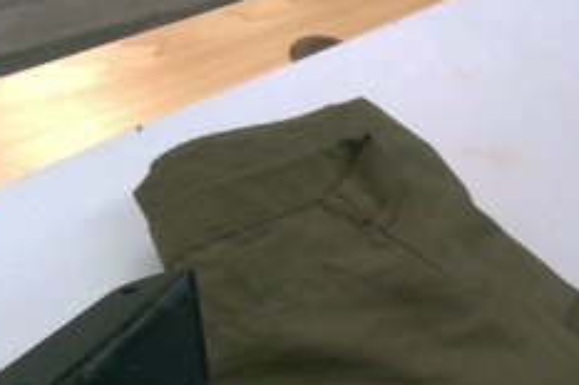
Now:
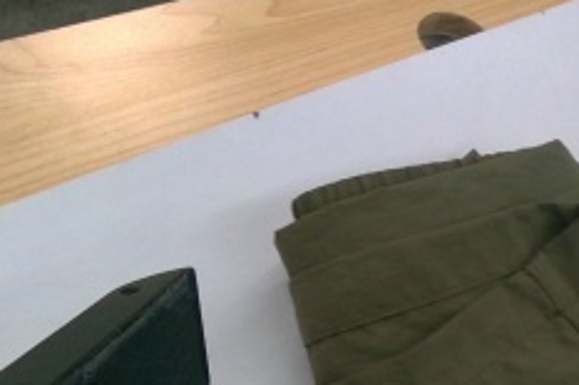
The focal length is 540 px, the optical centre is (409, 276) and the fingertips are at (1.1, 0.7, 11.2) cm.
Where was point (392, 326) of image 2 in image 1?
[225, 243]
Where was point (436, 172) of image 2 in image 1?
[253, 128]
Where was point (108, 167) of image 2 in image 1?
[11, 180]
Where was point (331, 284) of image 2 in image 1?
[173, 218]
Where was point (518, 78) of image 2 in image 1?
[372, 76]
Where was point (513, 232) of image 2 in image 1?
[322, 166]
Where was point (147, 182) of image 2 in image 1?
[46, 188]
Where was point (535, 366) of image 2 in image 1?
[351, 264]
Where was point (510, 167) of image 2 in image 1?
[318, 120]
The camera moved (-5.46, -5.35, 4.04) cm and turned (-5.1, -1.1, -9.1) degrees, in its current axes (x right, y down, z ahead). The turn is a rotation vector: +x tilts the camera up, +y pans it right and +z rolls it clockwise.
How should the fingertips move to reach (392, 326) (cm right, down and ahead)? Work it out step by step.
Match in image 1: (225, 243)
Lens distortion: small
Without the rotation = (225, 243) rotated by (5.1, 1.1, 9.1) degrees = (246, 167)
Disparity in y = 167 - 326 = -159 px
Pixels from centre = 167 - 276 = -109 px
Depth = (focal length · move down - pixels from centre · move ahead) / disparity = (540 · (-5.35) - (-109) · 4.04) / (-159) = (-2889 - (-440.36)) / (-159) = -2448.64 / (-159) = 15.4 cm
Right of the camera = (x - centre x) · depth / focal length = (392 - 409) · 15.4 / 540 = -0.5 cm
Down from the camera = (y - centre y) · depth / focal length = (326 - 276) · 15.4 / 540 = 1.4 cm
Offset = (right, down, depth) - fingertips = (-0.5, 1.4, 15.4) - (1.1, 0.7, 11.2) = (-1.6, 0.7, 4.2) cm
Would the fingertips close on that exact spot? no
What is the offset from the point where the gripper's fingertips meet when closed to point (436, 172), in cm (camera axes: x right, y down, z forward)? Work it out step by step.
Match in image 1: (253, 128)
Lens distortion: small
Without the rotation = (253, 128) rotated by (5.1, 1.1, 9.1) degrees = (289, 53)
Disparity in x = 289 - 436 = -147 px
Pixels from centre = 289 - 409 = -120 px
Depth = (focal length · move right - pixels from centre · move ahead) / disparity = (540 · (-5.46) - (-120) · 4.04) / (-147) = (-2948.4 - (-484.8)) / (-147) = -2463.6 / (-147) = 16.8 cm
Right of the camera = (x - centre x) · depth / focal length = (436 - 409) · 16.8 / 540 = 0.8 cm
Down from the camera = (y - centre y) · depth / focal length = (172 - 276) · 16.8 / 540 = -3.2 cm
Offset = (right, down, depth) - fingertips = (0.8, -3.2, 16.8) - (1.1, 0.7, 11.2) = (-0.3, -3.9, 5.6) cm
Would the fingertips close on that exact spot? no
